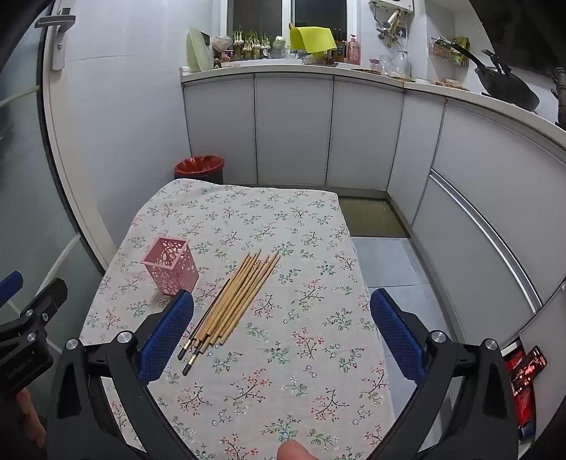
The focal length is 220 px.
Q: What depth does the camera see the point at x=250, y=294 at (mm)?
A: 404 millimeters, roughly.
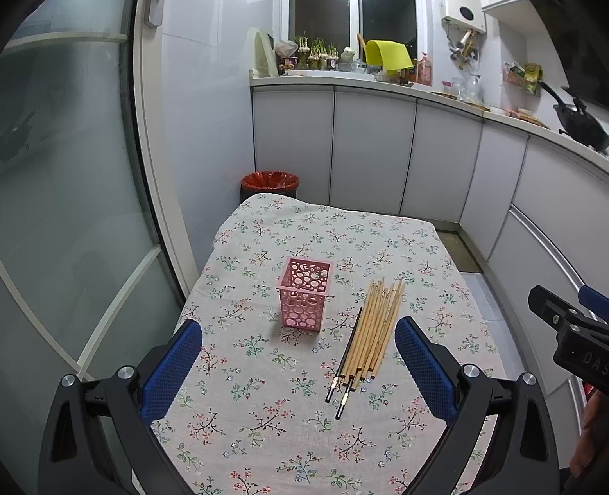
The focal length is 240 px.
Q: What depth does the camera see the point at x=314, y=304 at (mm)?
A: 353 millimeters, roughly.
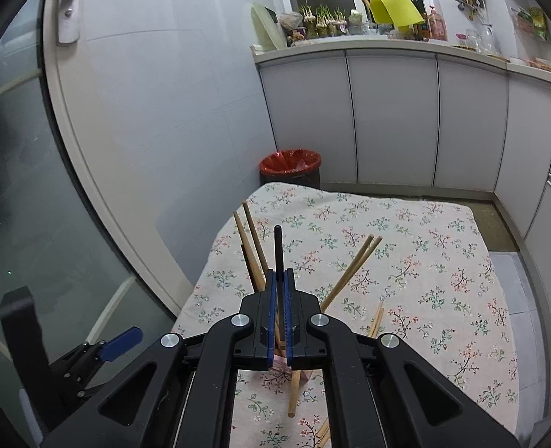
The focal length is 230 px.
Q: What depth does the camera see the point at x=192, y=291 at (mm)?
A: 440 millimeters, roughly.
